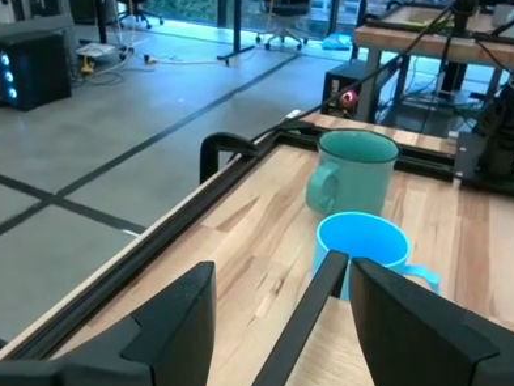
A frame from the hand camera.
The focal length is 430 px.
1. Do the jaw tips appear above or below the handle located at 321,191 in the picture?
Below.
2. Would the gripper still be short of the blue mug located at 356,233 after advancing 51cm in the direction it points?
No.
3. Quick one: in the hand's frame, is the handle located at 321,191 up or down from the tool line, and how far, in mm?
Down 115mm.
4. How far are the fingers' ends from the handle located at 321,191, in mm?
445mm.
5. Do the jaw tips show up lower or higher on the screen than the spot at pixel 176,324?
Higher.
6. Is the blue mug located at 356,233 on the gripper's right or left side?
Right.
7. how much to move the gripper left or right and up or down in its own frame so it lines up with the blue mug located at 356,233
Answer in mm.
Right 105mm / down 121mm.
